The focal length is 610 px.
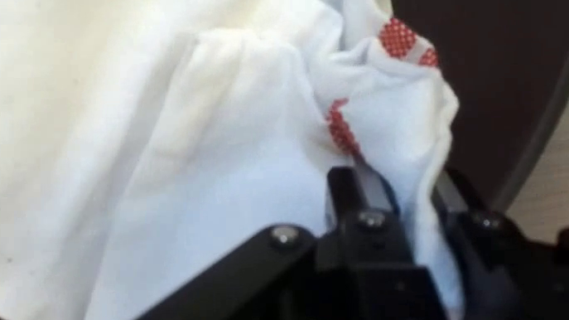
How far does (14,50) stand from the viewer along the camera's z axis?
0.170m

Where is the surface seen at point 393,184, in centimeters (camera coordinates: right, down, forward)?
(2.7, 0.6, 15.1)

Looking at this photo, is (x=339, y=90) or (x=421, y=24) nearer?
(x=339, y=90)

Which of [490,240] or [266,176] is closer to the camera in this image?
[490,240]

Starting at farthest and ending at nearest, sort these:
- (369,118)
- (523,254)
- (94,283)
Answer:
1. (94,283)
2. (369,118)
3. (523,254)

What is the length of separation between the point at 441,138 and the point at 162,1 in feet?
0.294

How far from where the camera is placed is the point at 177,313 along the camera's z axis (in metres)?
0.101

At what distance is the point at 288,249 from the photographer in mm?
119

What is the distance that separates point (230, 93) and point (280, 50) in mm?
19

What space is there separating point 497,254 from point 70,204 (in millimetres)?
130

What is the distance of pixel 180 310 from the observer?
0.334ft

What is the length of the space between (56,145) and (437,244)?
116mm

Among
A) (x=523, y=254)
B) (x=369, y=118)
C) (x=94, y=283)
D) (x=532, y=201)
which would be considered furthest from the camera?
(x=532, y=201)

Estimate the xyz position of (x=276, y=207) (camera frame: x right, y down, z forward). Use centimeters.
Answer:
(-0.2, 1.3, 16.9)

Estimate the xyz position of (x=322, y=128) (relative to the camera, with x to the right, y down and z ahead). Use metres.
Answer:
(0.011, -0.009, 0.169)

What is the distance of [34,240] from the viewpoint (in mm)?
193

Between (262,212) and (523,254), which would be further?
(262,212)

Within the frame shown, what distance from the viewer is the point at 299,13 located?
181 mm

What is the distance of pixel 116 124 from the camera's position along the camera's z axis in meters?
0.185

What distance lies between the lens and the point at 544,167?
0.308m

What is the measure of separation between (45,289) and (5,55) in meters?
0.077

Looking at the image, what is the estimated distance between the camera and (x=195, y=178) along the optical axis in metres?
0.185

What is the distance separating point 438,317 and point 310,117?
86 mm
